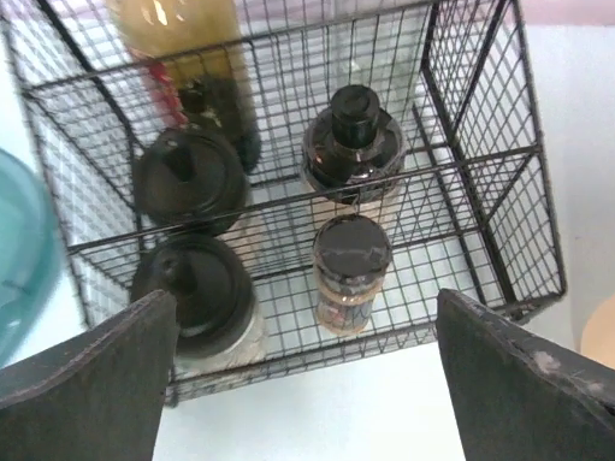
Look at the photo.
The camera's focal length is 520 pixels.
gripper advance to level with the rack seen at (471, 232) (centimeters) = 17.9
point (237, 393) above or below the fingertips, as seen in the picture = below
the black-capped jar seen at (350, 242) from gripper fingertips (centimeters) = 12.7
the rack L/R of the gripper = right
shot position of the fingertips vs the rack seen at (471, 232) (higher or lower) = lower
